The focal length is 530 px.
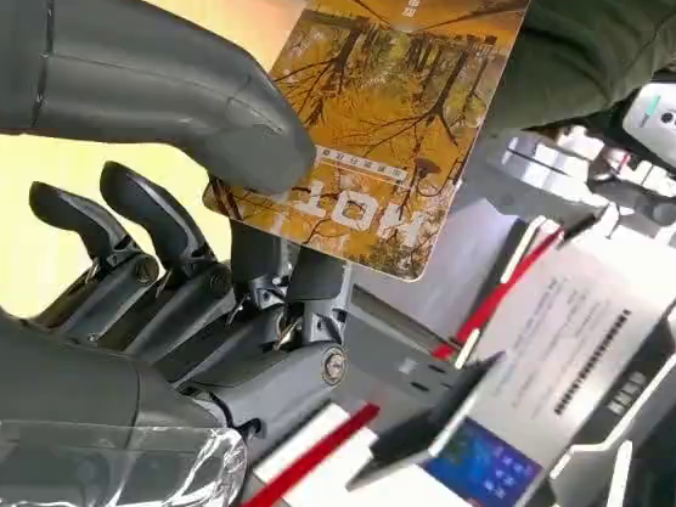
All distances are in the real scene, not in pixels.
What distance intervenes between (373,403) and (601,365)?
5424 millimetres

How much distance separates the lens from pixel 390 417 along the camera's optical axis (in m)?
1.338

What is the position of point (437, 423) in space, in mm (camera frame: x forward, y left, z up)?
(1190, -218, -380)

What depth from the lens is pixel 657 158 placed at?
5.582 ft

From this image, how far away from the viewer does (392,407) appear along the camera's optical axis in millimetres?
1321

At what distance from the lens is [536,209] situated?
3257 mm

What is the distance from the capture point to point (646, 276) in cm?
549.3

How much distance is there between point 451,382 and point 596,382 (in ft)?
17.883

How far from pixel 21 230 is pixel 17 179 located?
0.146 ft

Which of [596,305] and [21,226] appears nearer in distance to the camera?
[21,226]

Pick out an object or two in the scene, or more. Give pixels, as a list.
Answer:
- card (373, 112)

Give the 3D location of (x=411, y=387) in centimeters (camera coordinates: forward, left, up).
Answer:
(129.3, -17.6, -32.5)

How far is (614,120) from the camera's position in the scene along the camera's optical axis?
173.8cm

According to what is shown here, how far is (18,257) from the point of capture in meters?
0.399

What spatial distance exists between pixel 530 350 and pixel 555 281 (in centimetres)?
92.0

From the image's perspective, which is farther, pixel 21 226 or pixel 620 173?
pixel 620 173

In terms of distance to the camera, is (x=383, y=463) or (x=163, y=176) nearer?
(x=163, y=176)

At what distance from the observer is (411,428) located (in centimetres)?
125.9
